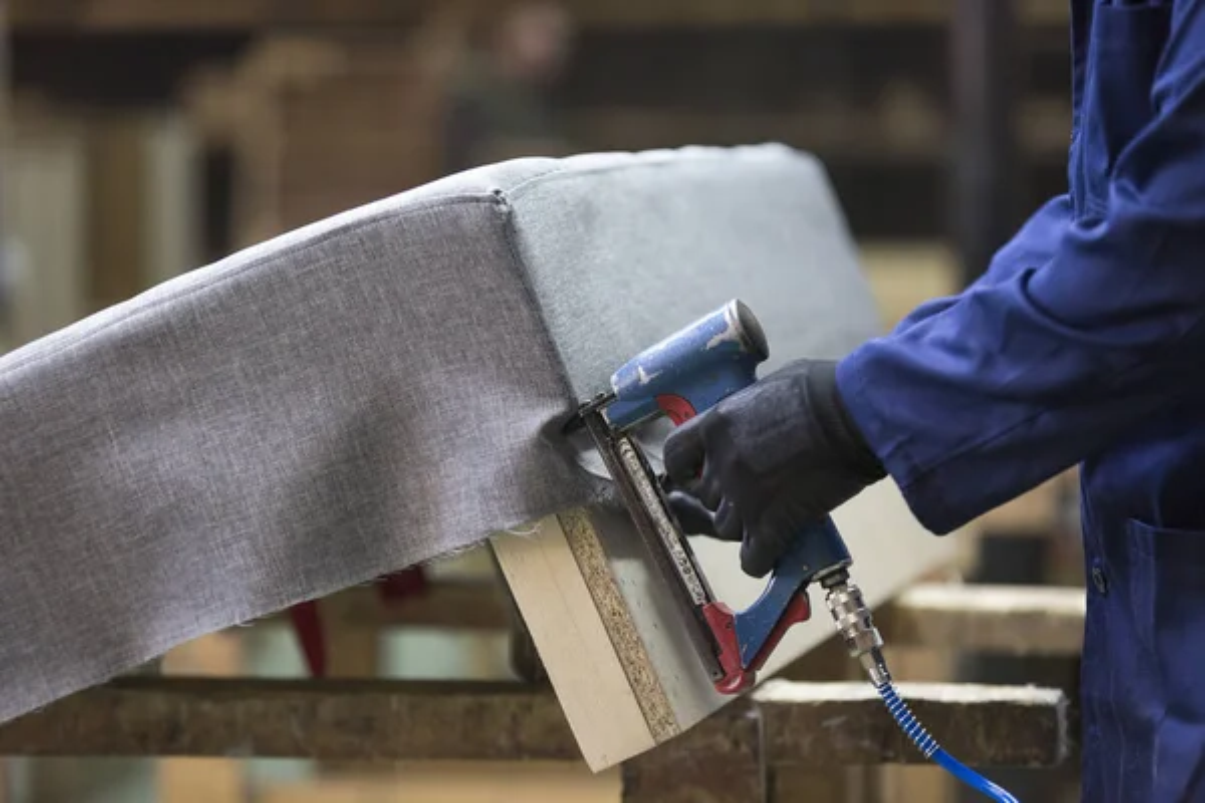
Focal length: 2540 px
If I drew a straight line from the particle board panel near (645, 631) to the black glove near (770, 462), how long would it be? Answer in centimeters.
about 16.5 cm
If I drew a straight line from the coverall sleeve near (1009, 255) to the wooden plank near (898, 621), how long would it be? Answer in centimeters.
about 44.4 cm
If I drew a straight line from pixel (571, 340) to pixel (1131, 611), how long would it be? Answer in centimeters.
about 39.1 cm
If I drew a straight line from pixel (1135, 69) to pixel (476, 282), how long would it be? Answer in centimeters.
about 42.4 cm
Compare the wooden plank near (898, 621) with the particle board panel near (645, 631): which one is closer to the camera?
the particle board panel
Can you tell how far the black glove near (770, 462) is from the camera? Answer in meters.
about 1.529 m
